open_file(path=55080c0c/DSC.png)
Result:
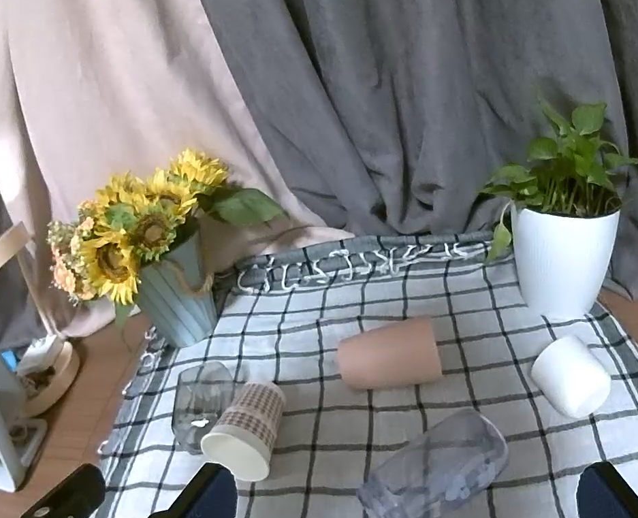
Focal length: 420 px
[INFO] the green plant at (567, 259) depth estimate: 419 mm
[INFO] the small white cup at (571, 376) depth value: 326 mm
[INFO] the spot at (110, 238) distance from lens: 457 mm
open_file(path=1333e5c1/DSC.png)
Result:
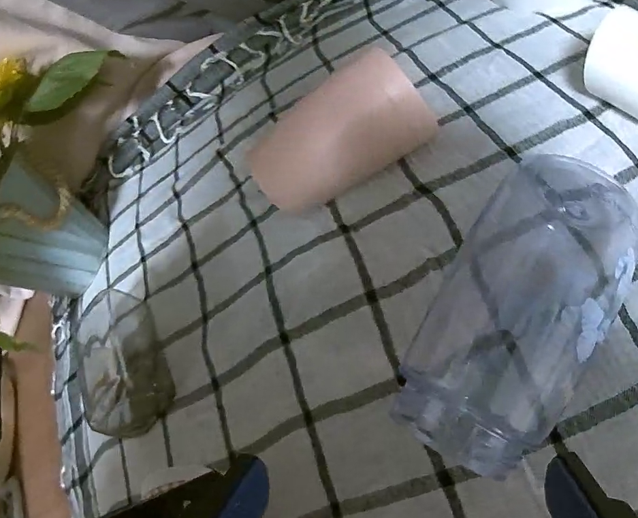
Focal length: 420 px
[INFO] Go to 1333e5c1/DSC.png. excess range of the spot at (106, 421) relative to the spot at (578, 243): 126 mm
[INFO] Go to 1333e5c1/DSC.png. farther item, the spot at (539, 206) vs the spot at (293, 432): the spot at (293, 432)
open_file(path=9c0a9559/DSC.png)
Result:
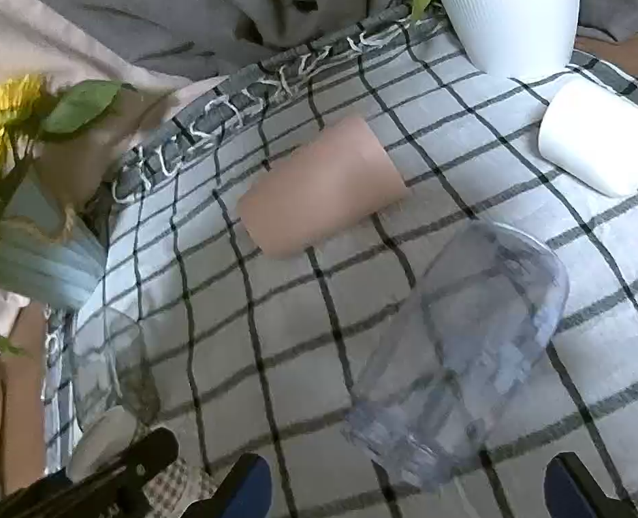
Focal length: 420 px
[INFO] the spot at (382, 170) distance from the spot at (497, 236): 106 mm
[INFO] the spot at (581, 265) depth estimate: 213 mm
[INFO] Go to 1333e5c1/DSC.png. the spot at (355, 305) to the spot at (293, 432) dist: 79 mm
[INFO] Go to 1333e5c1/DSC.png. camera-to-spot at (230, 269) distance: 300 mm
